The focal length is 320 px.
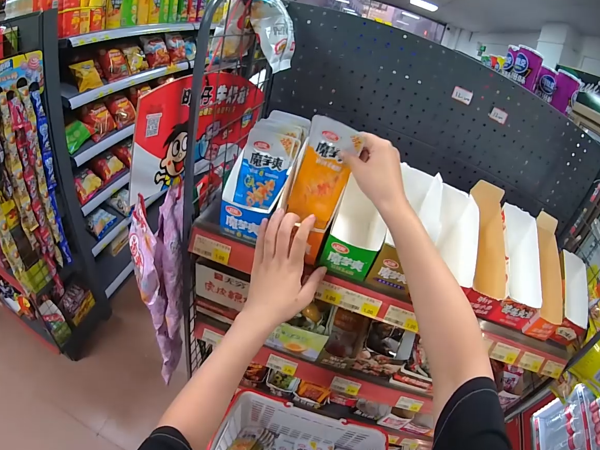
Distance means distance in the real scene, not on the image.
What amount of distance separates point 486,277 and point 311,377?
1.521 ft

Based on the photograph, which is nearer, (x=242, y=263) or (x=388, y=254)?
(x=388, y=254)

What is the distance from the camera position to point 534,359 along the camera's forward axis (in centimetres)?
41.7

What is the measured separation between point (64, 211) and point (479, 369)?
4.376 ft

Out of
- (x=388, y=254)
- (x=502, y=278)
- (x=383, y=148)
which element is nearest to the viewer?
(x=383, y=148)

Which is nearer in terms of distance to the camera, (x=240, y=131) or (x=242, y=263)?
(x=242, y=263)

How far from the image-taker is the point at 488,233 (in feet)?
1.718

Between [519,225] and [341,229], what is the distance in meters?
0.395

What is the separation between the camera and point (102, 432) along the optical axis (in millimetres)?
1020

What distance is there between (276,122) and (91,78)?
100.4 cm

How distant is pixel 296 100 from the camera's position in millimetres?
616

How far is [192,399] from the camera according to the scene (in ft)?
1.065

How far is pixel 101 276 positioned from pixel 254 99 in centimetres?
136.8

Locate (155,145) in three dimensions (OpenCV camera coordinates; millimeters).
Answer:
(-174, -100, 354)

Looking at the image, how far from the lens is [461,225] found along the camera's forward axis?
493mm

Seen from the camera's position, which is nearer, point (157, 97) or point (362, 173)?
point (157, 97)

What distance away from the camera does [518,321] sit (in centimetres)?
43.9

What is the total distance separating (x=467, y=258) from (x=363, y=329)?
0.287 meters

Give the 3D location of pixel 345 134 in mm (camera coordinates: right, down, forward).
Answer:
(63, -123, 421)

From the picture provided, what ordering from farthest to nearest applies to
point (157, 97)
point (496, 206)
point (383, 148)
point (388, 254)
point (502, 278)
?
point (496, 206) → point (502, 278) → point (388, 254) → point (383, 148) → point (157, 97)

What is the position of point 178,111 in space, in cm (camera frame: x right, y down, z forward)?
(-15.1, -14.8, 37.0)

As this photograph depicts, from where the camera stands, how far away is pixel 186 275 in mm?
553

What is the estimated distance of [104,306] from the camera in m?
1.461
